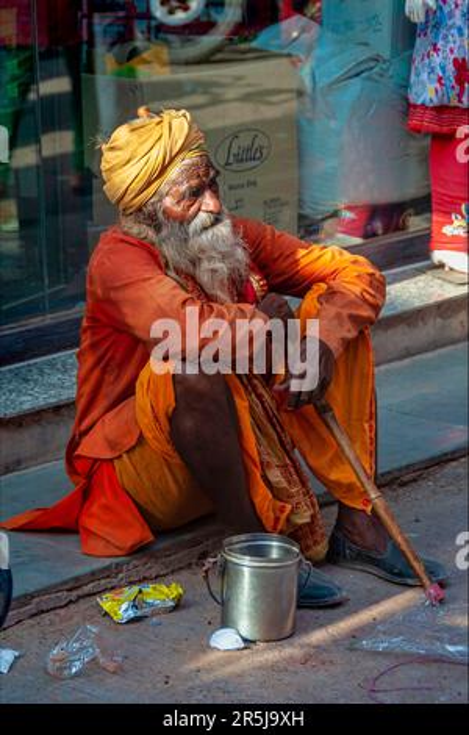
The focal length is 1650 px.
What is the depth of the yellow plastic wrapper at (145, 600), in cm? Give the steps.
Edges: (102, 611), (182, 587)
Physical size ≈ 22.9 cm
Size in pixels = √((182 − 102)² + (611 − 587)²) = 84 px
Depth = focal length × physical size ÷ size in pixels = 1650 × 22.9 ÷ 84 = 449.8 cm
